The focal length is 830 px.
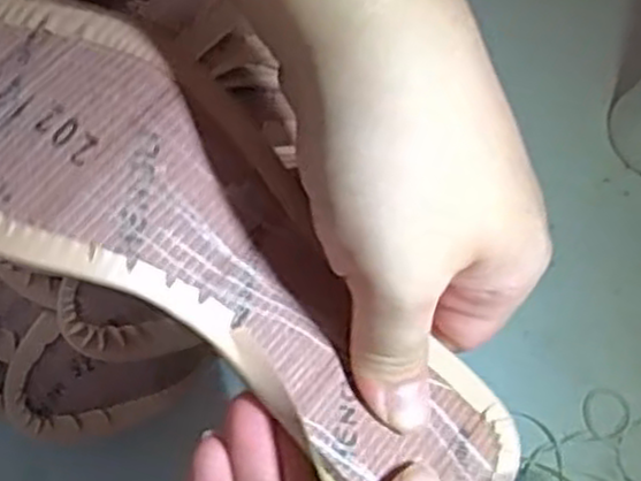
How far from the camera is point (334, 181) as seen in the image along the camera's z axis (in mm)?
199

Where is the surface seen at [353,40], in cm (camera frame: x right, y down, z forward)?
(0.6, -4.3, 18.8)

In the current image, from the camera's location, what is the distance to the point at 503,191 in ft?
0.69

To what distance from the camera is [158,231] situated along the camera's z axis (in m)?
0.22

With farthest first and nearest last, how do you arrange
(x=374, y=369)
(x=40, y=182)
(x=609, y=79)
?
1. (x=609, y=79)
2. (x=374, y=369)
3. (x=40, y=182)

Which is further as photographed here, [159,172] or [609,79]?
[609,79]

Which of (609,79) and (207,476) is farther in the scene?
(609,79)

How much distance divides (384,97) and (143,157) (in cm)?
6.8

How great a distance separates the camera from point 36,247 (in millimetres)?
207

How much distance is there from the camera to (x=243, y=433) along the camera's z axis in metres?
0.24

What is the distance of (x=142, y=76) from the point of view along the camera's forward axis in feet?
0.75

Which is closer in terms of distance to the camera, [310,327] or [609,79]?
[310,327]

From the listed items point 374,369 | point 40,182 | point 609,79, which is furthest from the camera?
point 609,79

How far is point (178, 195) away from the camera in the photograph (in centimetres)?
22.3

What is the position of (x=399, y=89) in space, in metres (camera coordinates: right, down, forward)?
(0.016, -0.033, 0.191)

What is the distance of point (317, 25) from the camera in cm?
18.9

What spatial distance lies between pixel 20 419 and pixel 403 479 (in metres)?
0.21

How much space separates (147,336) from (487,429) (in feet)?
0.52

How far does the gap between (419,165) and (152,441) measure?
0.940 ft

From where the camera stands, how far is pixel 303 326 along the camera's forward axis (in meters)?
0.24

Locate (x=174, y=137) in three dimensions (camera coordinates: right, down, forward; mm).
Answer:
(-40, -28, 224)

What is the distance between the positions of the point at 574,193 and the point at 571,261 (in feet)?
0.12

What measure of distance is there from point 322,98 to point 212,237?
5.5 centimetres
